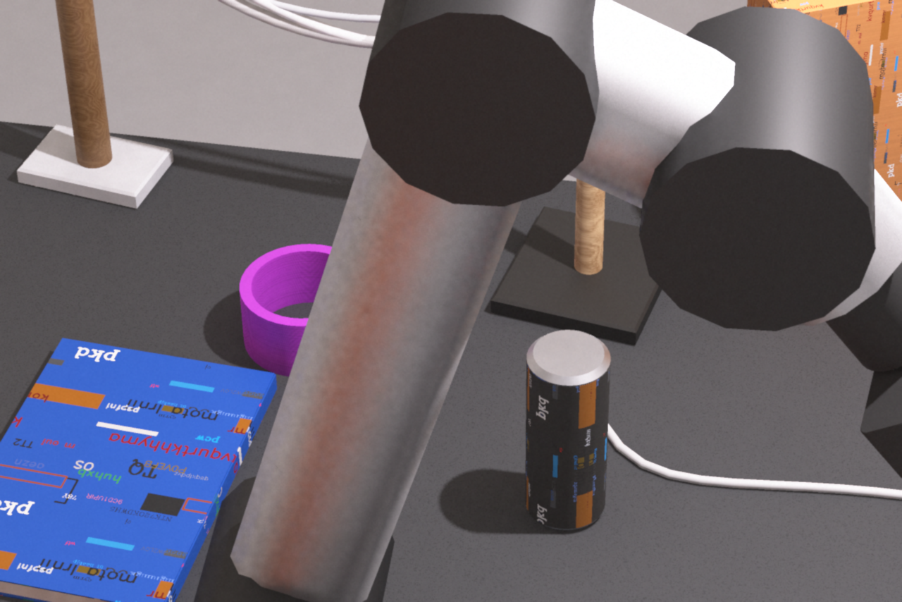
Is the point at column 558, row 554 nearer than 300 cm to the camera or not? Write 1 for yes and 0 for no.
1

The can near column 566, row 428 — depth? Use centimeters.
The camera is 154 cm from the can near column 566, row 428.

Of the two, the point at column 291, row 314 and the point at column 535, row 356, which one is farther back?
The point at column 291, row 314 is further.

